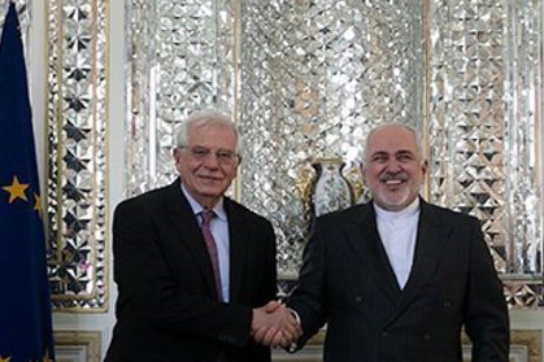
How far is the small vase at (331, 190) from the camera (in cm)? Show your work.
Edge pixels: (314, 158), (313, 222)
Physical size ≈ 21.4 cm
Size in the image = √((314 - 313)² + (222 - 158)²) = 64 px
Focal length ≈ 1340 px
Distance = focal length × physical size / size in the image = 1340 × 21.4 / 64 = 448.1 cm
